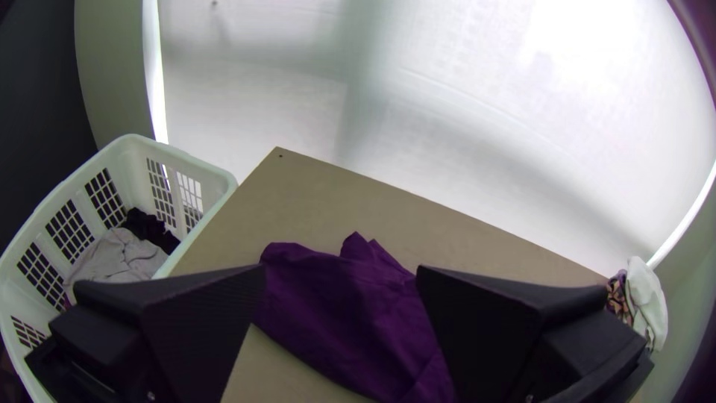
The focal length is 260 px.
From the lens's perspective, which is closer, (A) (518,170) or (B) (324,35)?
(B) (324,35)

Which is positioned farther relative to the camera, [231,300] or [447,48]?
[447,48]

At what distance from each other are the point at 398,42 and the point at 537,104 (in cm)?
28.2

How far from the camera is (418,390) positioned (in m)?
0.195

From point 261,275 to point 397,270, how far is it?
24.7 centimetres

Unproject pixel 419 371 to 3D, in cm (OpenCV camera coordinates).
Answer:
(8.2, 17.0, 21.7)

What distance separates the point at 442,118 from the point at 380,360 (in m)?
0.410

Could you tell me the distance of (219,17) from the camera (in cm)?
37.0

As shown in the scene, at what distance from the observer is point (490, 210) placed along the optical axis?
528 mm

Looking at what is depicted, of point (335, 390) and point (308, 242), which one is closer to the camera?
point (335, 390)

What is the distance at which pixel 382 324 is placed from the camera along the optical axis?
0.791 feet

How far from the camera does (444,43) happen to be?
33.8 centimetres

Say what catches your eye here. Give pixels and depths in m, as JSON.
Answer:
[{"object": "white laundry basket", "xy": [195, 163], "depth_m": 0.427}]

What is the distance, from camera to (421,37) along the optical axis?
34.3cm

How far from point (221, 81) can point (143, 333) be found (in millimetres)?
575

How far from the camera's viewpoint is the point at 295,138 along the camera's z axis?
540 millimetres

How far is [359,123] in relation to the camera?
0.486 m

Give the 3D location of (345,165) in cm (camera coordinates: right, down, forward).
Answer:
(1.2, -9.0, 55.8)
